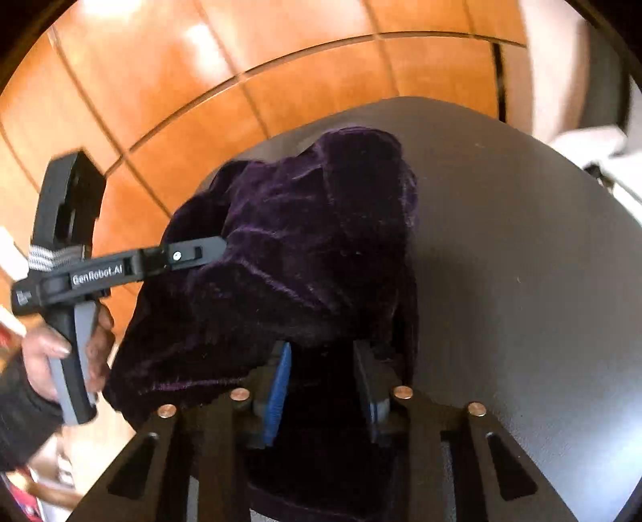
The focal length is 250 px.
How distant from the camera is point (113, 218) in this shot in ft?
2.03

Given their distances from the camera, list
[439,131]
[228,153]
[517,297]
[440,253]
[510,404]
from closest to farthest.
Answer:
[510,404] < [517,297] < [440,253] < [439,131] < [228,153]

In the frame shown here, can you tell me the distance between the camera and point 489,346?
111mm

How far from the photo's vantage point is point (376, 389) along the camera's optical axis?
7.8 centimetres

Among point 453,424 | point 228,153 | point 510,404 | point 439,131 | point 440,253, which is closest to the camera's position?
point 453,424

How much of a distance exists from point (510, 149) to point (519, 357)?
0.26 m

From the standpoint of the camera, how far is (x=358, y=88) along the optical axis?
51.9 cm

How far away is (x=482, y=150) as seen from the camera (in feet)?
0.70

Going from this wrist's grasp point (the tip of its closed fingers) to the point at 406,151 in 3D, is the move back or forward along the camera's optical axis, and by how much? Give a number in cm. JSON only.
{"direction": "forward", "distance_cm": 12.6}

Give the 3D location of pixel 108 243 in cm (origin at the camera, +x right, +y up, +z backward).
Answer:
(-79.8, 14.7, -67.4)

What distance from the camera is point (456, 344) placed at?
0.12 m

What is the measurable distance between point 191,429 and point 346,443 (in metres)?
0.07

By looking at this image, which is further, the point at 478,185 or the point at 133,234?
the point at 133,234

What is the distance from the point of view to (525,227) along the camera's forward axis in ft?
0.46

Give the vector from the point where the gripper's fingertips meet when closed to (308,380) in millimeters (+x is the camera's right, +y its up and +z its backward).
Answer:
(-7, -14, 8)

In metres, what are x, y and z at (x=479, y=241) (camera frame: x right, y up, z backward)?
(0.114, 0.029, -0.151)

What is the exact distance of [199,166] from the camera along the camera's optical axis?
598 mm

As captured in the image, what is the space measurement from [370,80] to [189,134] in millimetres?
517

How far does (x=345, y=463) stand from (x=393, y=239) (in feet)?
0.39

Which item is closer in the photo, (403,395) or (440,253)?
(403,395)

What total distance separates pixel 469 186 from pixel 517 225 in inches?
2.46

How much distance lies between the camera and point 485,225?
15.7cm

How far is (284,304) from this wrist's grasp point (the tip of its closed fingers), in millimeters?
33

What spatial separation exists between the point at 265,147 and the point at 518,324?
20.15 inches

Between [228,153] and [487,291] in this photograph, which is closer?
[487,291]

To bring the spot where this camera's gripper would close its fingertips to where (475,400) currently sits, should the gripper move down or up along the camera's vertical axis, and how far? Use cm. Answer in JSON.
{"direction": "down", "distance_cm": 2.3}

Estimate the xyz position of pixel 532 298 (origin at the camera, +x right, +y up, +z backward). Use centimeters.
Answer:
(13.1, -1.0, -11.3)
